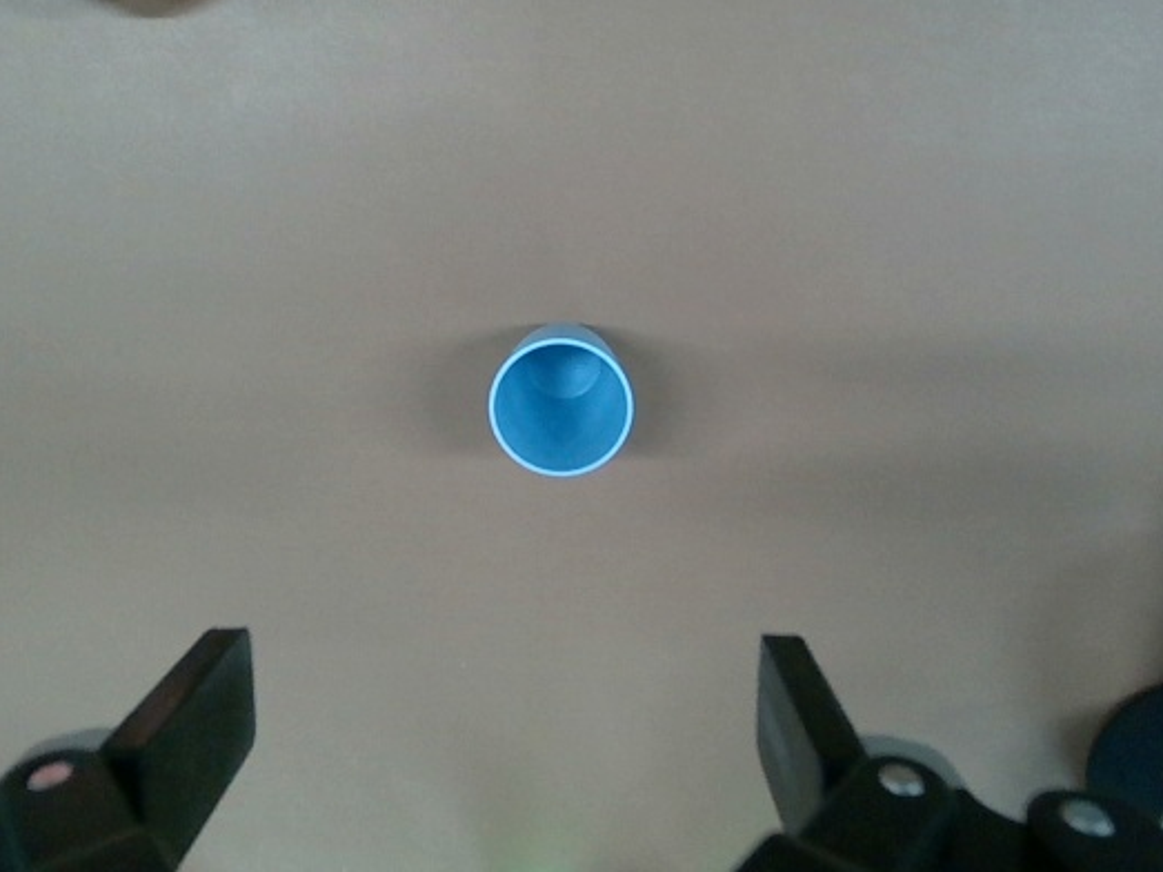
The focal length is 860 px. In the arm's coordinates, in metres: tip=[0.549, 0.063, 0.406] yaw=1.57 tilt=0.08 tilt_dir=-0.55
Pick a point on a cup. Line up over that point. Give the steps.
Cup: pixel (561, 399)
Where the gripper would land: (571, 333)
Gap right in the picture: about -0.010 m
Gap up in the picture: about -0.055 m
Picture right, in the arm's axes = (cos(yaw), sin(yaw)) = (cos(1.57), sin(1.57)) = (0.001, 1.000)
Picture up, in the arm's axes = (-sin(yaw), cos(yaw)) = (-1.000, 0.001)
Move = gap right * picture right + gap up * picture up = -0.010 * (0.001, 1.000) + (-0.055) * (-1.000, 0.001) = (0.055, -0.010) m
Target = tip + move = (0.549, 0.063) + (0.055, -0.010) = (0.604, 0.053) m
Length of the move = sqrt(0.055^2 + (-0.010)^2) = 0.056 m
Already lined up (within 0.02 m)? 0.056 >= 0.02, so no
